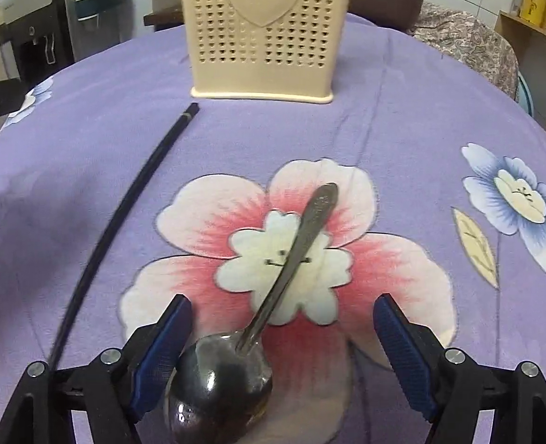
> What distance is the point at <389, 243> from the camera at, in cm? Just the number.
14.9
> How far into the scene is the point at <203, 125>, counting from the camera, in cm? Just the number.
21.5
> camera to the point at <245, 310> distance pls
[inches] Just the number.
4.9
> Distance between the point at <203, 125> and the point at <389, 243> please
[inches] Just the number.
6.4
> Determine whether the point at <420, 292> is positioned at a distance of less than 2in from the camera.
no
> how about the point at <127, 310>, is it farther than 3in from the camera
yes
